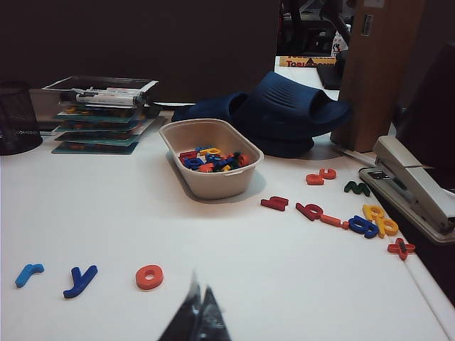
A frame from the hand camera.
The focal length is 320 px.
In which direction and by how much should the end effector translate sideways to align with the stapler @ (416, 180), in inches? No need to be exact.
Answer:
Right: 9 inches.
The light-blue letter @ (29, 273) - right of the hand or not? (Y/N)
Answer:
N.
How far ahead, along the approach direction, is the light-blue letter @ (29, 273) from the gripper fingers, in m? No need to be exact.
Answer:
0.14 metres.
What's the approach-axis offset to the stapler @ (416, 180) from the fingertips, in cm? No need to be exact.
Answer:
25 centimetres.
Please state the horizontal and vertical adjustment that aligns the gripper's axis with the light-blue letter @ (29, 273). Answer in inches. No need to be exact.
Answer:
Left: 7 inches / down: 6 inches.
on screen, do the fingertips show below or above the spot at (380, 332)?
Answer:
Above.
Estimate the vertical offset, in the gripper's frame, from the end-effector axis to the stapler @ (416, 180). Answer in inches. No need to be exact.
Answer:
Down: 5 inches.
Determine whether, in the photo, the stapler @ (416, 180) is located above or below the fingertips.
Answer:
Above.
